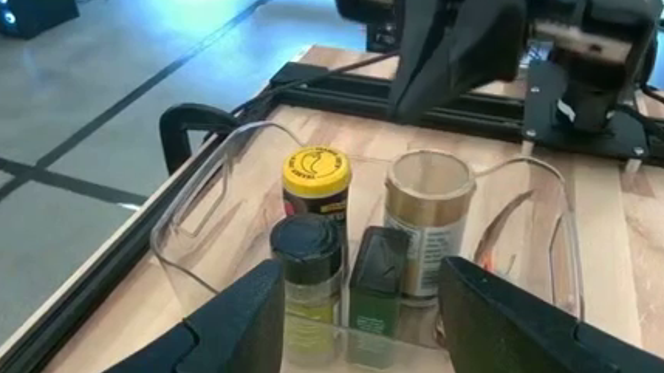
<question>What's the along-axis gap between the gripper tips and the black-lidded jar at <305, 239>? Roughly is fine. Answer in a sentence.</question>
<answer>In the gripper's forward direction, the gap from the tips to the black-lidded jar at <305, 239> measures 0.18 m.</answer>
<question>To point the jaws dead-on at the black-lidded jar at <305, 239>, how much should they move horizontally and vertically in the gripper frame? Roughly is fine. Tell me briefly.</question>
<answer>Shift 0.02 m to the left and 0.08 m down.</answer>
